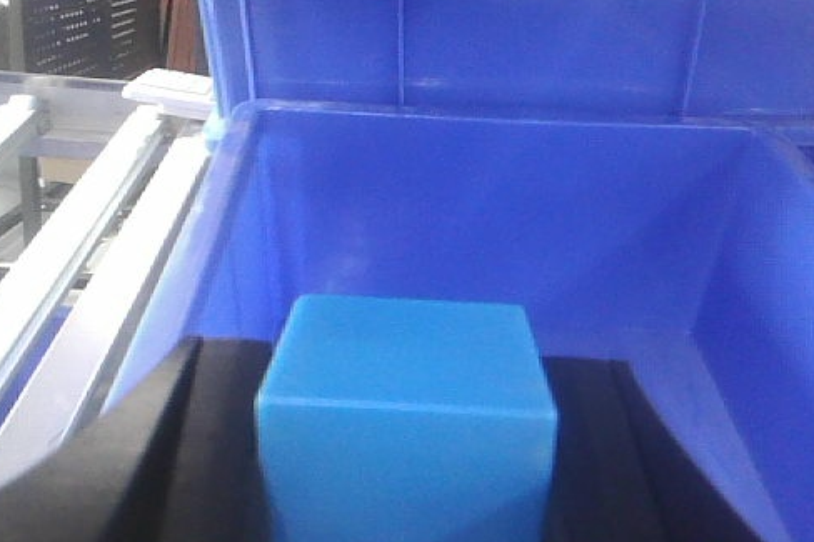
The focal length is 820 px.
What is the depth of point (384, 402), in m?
0.10
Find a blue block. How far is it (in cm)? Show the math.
Location: (404, 476)
Opposite edges: (262, 468), (549, 484)
Size in pixels = √((549 - 262)² + (484 - 468)²) = 287 px
True size ≈ 3.3 cm
Distance = focal length · true size / size in pixels = 820 · 3.3 / 287 = 9.4 cm
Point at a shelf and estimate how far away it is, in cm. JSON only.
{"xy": [72, 115], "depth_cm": 97.6}
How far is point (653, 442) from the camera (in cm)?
9.5
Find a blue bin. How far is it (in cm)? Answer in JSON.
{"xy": [572, 225], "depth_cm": 55.9}
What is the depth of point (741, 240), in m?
0.53
